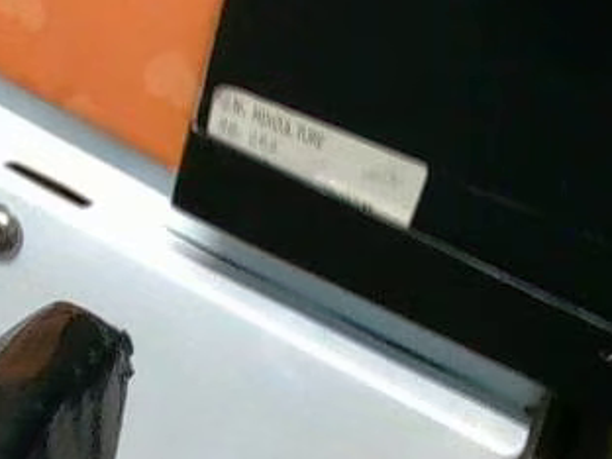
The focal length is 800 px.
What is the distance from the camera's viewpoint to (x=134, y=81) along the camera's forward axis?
0.28 m

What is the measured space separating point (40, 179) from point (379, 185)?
14.6 centimetres

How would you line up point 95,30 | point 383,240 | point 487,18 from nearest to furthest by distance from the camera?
point 487,18 → point 383,240 → point 95,30

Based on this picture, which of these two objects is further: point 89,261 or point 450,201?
point 89,261

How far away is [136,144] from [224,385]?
93mm

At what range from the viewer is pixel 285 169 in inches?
9.51

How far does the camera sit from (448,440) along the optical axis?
265mm

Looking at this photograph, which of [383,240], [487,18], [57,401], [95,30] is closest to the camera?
[57,401]

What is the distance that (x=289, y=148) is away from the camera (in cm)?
23.8

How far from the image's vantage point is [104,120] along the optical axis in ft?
0.94

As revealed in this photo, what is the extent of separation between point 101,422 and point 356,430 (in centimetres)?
20.1

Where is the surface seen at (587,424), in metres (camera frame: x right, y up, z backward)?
(0.100, -0.069, -0.272)

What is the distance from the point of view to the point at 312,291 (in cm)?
28.2

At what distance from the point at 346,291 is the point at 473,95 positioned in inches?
2.94

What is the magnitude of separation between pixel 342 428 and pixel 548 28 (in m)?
0.15

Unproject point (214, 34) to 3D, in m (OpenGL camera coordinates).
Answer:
(-0.026, 0.056, -0.235)

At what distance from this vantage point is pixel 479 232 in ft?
0.74

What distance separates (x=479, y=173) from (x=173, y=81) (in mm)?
110

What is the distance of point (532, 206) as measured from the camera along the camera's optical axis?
21.5cm

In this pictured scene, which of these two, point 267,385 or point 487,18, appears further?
point 267,385

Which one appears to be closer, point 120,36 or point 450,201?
point 450,201

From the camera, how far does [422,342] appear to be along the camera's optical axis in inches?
10.74

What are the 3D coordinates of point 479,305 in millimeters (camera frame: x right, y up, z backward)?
(51, -22, -233)
